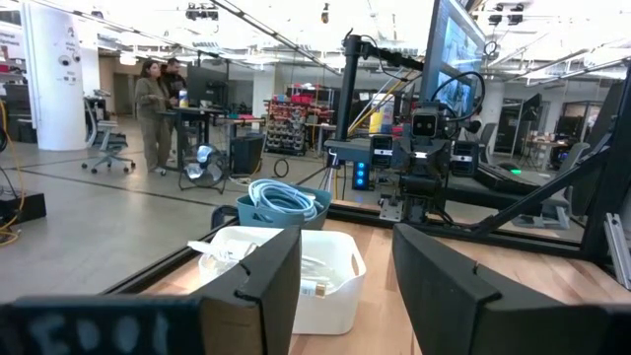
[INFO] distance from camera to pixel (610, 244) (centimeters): 65
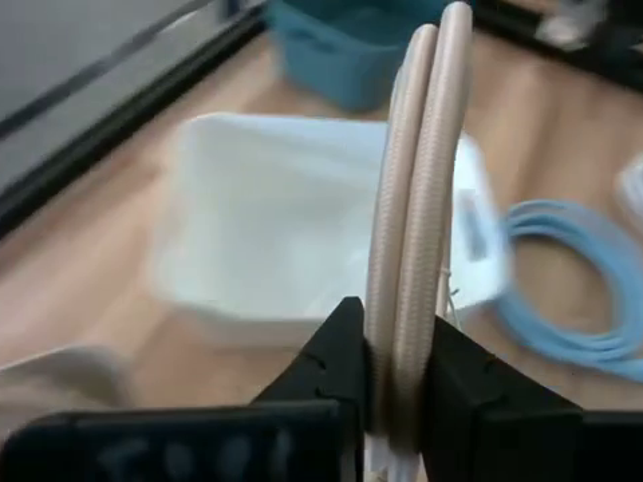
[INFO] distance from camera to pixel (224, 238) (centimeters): 33
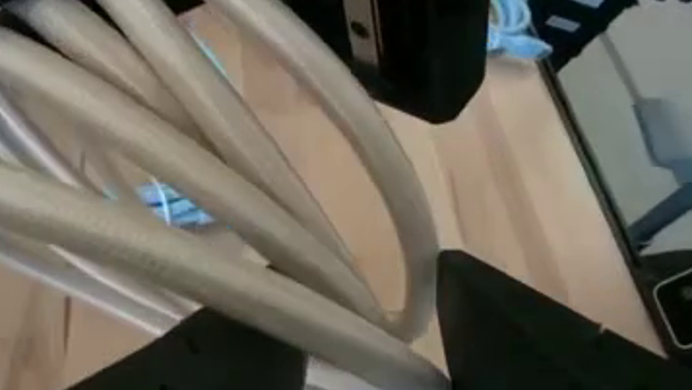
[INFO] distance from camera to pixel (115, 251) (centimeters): 7
